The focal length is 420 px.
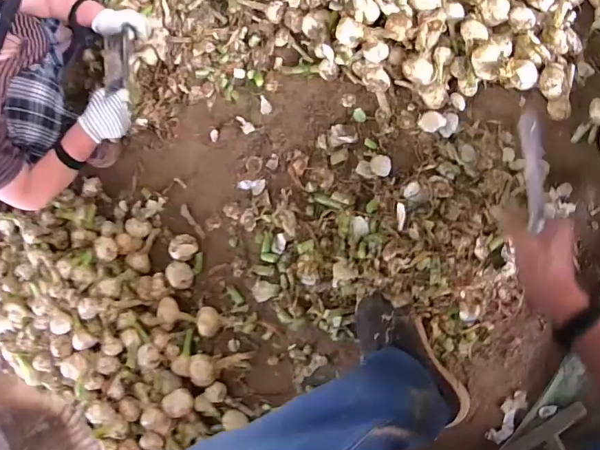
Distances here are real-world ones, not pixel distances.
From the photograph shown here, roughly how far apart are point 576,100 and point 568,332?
1.363 ft

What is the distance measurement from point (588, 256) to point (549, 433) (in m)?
0.301

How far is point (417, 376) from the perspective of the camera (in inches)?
21.62

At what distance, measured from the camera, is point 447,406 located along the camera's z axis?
21.78 inches

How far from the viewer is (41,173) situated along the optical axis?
73.9 centimetres

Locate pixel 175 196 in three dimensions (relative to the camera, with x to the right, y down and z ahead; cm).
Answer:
(-26.6, -5.8, 87.4)

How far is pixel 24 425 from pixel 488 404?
0.655m

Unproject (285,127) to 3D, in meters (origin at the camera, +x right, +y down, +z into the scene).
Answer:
(-0.028, -0.181, 0.769)

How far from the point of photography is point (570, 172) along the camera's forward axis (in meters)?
0.583

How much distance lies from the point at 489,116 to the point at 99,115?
71.4 cm

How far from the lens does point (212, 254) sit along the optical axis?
824 millimetres

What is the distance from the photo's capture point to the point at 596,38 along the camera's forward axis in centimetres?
54.1

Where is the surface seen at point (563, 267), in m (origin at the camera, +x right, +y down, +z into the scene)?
(0.280, 0.051, 0.388)

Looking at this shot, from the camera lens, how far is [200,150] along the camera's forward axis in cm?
84.9

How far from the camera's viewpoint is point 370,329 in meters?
0.636

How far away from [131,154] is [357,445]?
0.804 metres

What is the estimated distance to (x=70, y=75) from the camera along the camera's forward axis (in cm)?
107.6
